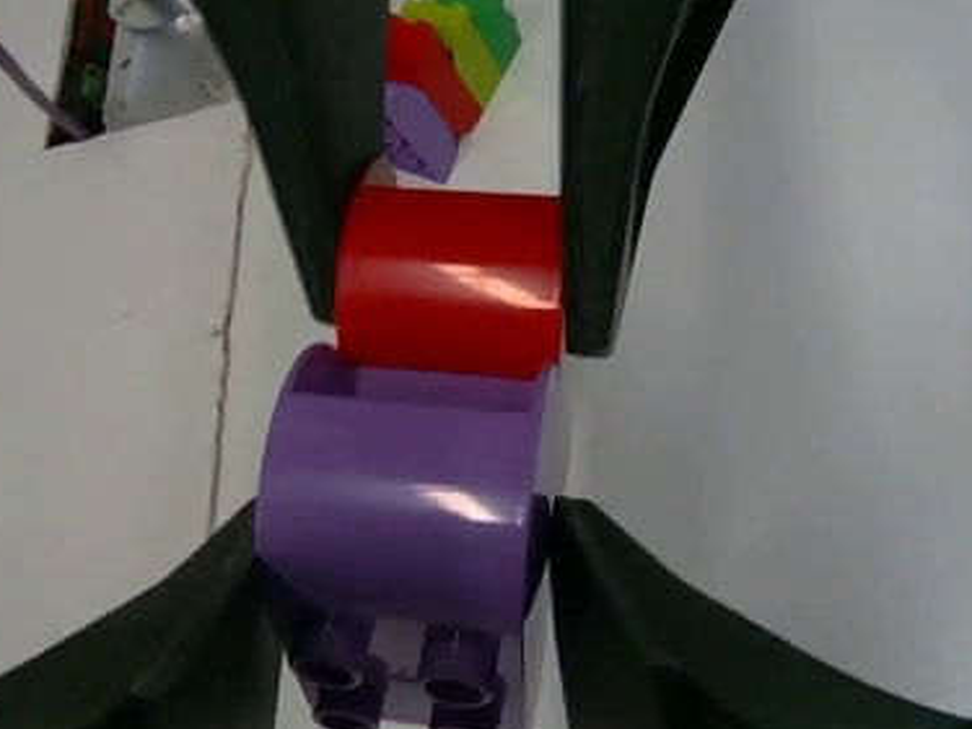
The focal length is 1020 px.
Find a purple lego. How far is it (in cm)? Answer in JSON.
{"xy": [408, 481], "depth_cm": 11.5}
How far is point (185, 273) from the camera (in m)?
0.489
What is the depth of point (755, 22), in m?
0.416
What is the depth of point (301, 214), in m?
0.138
